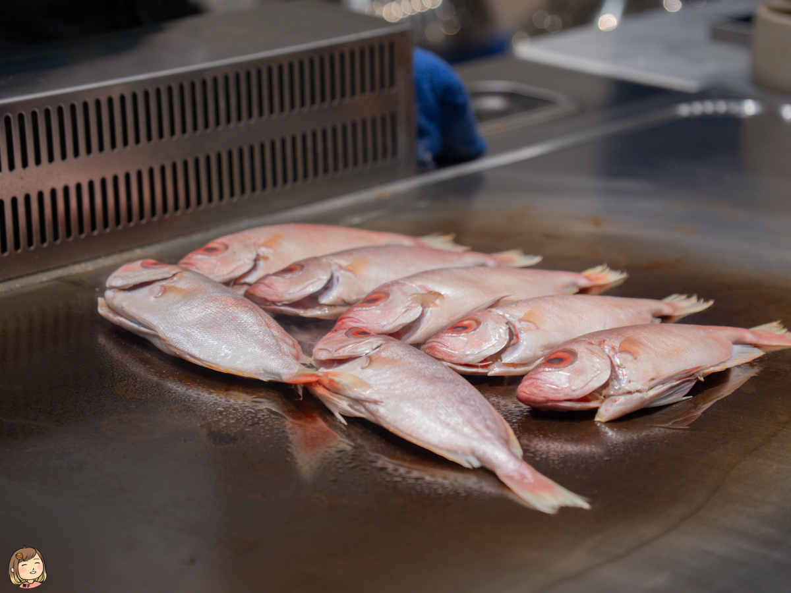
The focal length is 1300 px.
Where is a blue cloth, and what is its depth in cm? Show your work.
Location: (442, 112)
Edges: (423, 49), (456, 161)
Size in the image = sqrt((456 - 423)^2 + (161 - 49)^2) = 117 px
True size ≈ 13.0 cm
Distance from the camera = focal length * true size / size in the image = 1300 * 13.0 / 117 = 144.4 cm
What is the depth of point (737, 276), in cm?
120.4
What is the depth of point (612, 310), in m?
1.069
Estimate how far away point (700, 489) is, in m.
0.906
